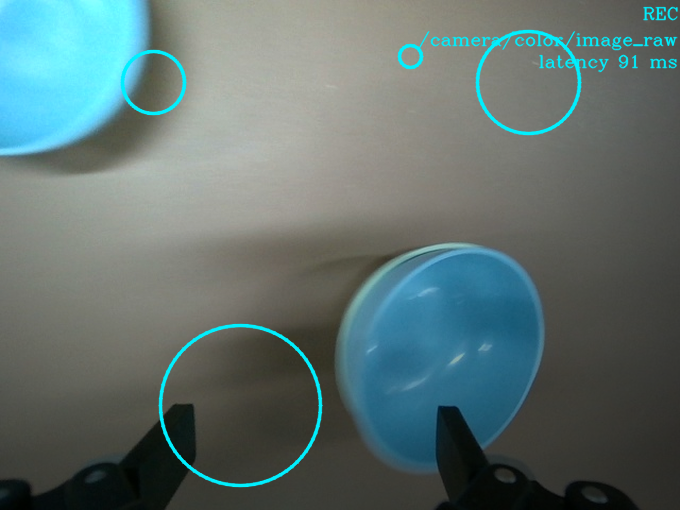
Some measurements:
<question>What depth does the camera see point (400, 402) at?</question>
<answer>The camera is separated from point (400, 402) by 11.8 inches.</answer>
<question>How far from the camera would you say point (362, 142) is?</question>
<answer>The estimated depth of point (362, 142) from the camera is 11.4 inches.</answer>
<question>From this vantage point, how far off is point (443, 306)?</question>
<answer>The camera sees point (443, 306) at a depth of 12.0 inches.</answer>
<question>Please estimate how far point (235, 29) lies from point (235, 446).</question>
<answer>The real-world distance between point (235, 29) and point (235, 446) is approximately 11.4 inches.</answer>
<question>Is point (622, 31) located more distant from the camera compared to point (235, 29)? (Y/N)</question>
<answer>Y</answer>
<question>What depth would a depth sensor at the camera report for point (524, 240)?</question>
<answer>The estimated depth of point (524, 240) from the camera is 12.8 inches.</answer>
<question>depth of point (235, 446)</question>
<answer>Along the camera's viewing axis, point (235, 446) is 12.1 inches out.</answer>
